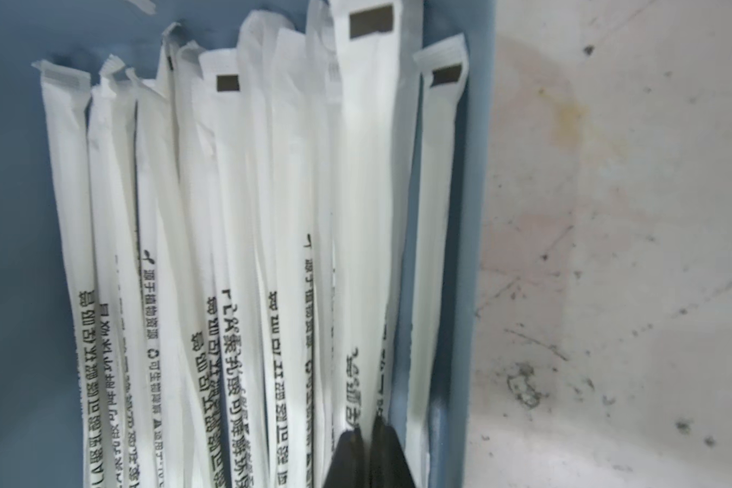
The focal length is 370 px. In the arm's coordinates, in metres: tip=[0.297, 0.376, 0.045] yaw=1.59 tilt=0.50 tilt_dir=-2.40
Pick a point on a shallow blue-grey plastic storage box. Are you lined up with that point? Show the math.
Shallow blue-grey plastic storage box: pixel (21, 10)
Where the gripper would land: (392, 399)
Offset right in the picture ≈ -0.125 m
Offset up in the picture ≈ 0.119 m
Picture right, in the arm's axes = (cos(yaw), sin(yaw)) = (cos(1.59), sin(1.59)) = (-0.019, 1.000)
Picture up, in the arm's axes = (-sin(yaw), cos(yaw)) = (-1.000, -0.019)
Move = offset right · picture right + offset up · picture up = -0.125 · (-0.019, 1.000) + 0.119 · (-1.000, -0.019) = (-0.117, -0.127) m
Goal = tip + move = (0.297, 0.376) + (-0.117, -0.127) = (0.180, 0.249) m
Distance to move = √((-0.117)² + (-0.127)²) = 0.173 m
Lined up (within 0.02 m)? 0.173 ≥ 0.02, so no
